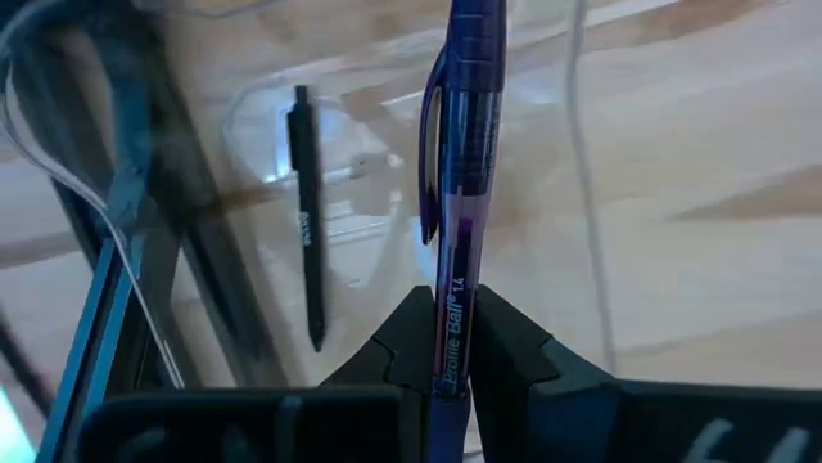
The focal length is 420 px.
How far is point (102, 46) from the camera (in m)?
0.198
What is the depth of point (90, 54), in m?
0.214
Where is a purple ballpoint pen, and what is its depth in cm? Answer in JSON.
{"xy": [464, 88], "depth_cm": 7.7}
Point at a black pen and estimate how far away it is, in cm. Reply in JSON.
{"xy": [301, 115], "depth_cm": 21.9}
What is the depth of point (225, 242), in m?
0.239
